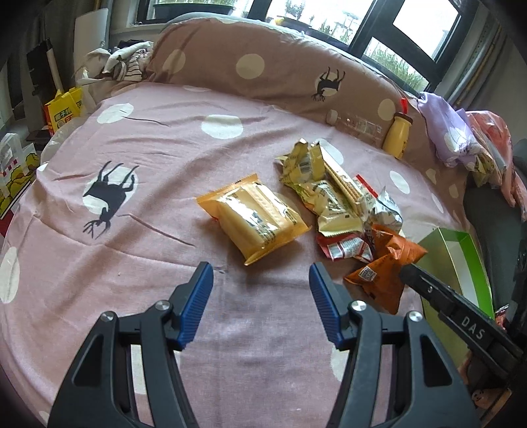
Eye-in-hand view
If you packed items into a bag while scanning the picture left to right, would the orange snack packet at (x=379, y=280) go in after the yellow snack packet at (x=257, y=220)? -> Yes
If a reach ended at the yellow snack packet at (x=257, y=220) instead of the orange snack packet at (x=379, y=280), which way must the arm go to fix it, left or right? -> Right
